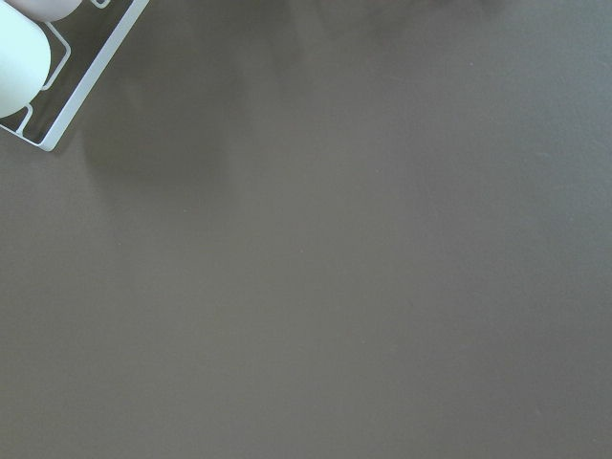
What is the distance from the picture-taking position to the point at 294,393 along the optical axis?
1.079 ft

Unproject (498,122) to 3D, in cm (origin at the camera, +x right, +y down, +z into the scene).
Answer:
(15.1, -8.6, 35.0)

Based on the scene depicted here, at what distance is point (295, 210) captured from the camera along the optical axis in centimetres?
35.1

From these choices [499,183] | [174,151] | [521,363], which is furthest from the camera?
[174,151]

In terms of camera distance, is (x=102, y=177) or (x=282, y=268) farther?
(x=102, y=177)

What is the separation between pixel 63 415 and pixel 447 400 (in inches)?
11.34

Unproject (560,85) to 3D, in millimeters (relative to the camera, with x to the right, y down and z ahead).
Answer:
(201, -116, 351)

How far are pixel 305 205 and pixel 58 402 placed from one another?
24.3 cm

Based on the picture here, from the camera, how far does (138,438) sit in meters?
0.332

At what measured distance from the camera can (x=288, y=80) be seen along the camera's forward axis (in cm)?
36.8

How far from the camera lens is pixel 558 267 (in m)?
0.329

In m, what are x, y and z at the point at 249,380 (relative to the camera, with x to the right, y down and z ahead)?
(-0.043, 0.111, 0.333)

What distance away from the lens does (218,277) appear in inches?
13.65

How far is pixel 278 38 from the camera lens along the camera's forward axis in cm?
37.5

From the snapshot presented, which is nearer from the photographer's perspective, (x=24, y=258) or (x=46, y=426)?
(x=46, y=426)

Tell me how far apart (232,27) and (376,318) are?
0.270 metres

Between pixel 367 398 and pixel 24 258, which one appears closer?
pixel 367 398

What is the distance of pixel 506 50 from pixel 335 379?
293 millimetres

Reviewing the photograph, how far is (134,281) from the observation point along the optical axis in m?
0.351

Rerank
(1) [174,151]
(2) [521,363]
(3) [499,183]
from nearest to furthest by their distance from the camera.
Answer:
(2) [521,363] < (3) [499,183] < (1) [174,151]

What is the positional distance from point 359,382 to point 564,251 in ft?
0.596

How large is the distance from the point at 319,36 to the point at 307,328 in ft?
0.786

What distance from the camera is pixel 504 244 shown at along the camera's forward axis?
0.335m
